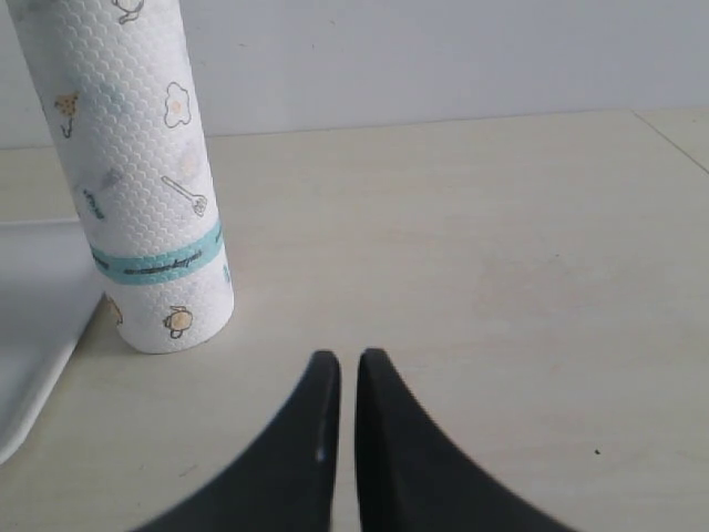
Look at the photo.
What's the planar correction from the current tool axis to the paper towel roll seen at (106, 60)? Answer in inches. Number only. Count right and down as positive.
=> -4.6, -2.4
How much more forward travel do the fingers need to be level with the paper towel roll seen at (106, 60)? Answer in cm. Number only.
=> 18.4
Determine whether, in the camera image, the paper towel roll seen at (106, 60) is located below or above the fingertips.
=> above
